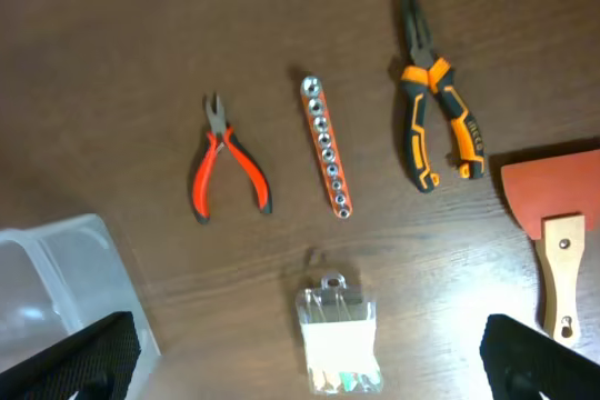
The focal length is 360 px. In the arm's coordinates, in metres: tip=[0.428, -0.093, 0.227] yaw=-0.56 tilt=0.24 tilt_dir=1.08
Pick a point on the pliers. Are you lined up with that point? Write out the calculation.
Pliers: pixel (221, 138)
Going straight down, the gripper lands at: (311, 189)
Error right in the image ≈ -0.078 m
Error up in the image ≈ 0.045 m
Image right, in the arm's axes = (cos(yaw), sin(yaw)) = (cos(-0.56), sin(-0.56)) = (0.847, -0.531)
Image up, in the arm's axes = (-sin(yaw), cos(yaw)) = (0.531, 0.847)
Move = error right * image right + error up * image up = -0.078 * (0.847, -0.531) + 0.045 * (0.531, 0.847) = (-0.042, 0.080) m
Goal = tip + move = (0.428, -0.093) + (-0.042, 0.080) = (0.386, -0.013) m
Length of the move = sqrt((-0.042)^2 + 0.080^2) = 0.090 m
Lined up (within 0.02 m)? 0.090 >= 0.02, so no
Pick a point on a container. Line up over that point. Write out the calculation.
Container: pixel (40, 278)
Going straight down, the gripper lands at: (311, 189)
Error right in the image ≈ -0.266 m
Error up in the image ≈ -0.093 m
Image right, in the arm's axes = (cos(yaw), sin(yaw)) = (cos(-0.56), sin(-0.56)) = (0.847, -0.531)
Image up, in the arm's axes = (-sin(yaw), cos(yaw)) = (0.531, 0.847)
Move = error right * image right + error up * image up = -0.266 * (0.847, -0.531) + (-0.093) * (0.531, 0.847) = (-0.275, 0.062) m
Goal = tip + move = (0.428, -0.093) + (-0.275, 0.062) = (0.153, -0.031) m
Length of the move = sqrt((-0.275)^2 + 0.062^2) = 0.282 m
Lined up before moving (within 0.02 m)? 0.282 >= 0.02, so no
